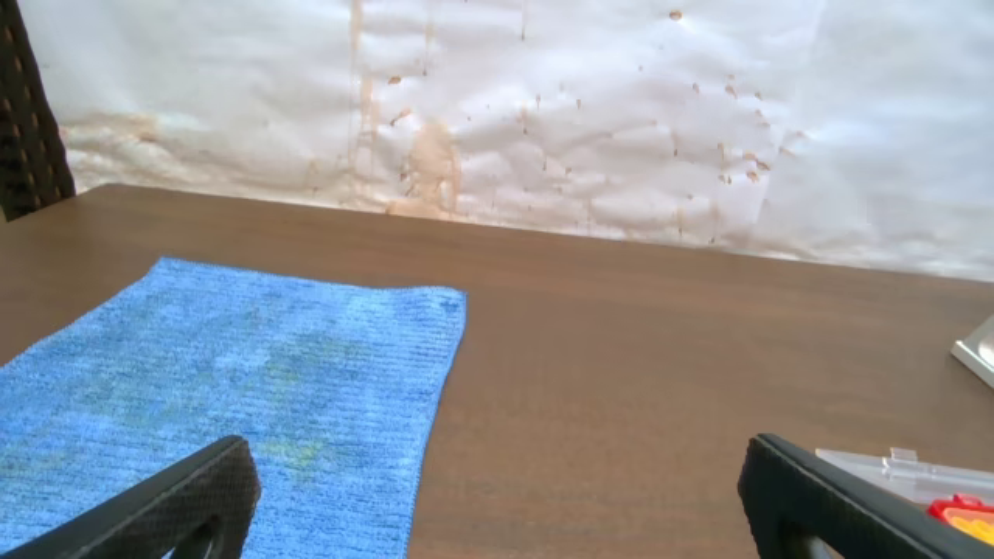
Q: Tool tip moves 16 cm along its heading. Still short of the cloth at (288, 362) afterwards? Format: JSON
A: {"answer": true}
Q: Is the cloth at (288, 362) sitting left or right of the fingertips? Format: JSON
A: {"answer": "left"}
